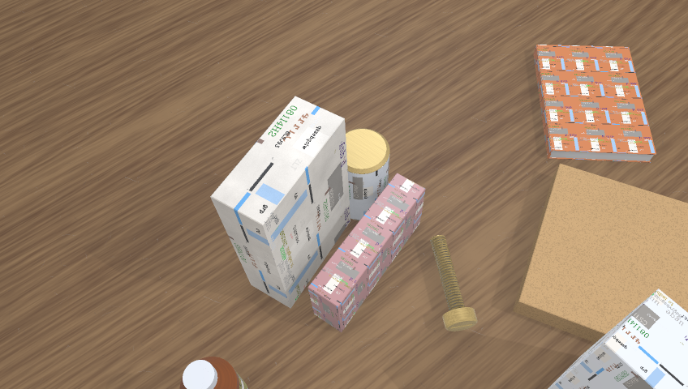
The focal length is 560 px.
- Estimate the camera's range to the can located at (x=366, y=168). Measure in cm.
- 65 cm
- Estimate the camera's range to the book located at (x=591, y=104). Measure in cm.
- 81 cm
- Estimate the camera's range to the box located at (x=288, y=199). Measure in cm.
- 53 cm
- Estimate the camera's range to pixel (x=233, y=26). Measure in cm.
- 96 cm
- Estimate the camera's range to pixel (x=684, y=53). Measure in cm.
- 89 cm
- Estimate the camera's range to pixel (x=30, y=297). Measure in cm.
- 71 cm
- the depth at pixel (x=644, y=379) in cm?
- 44 cm
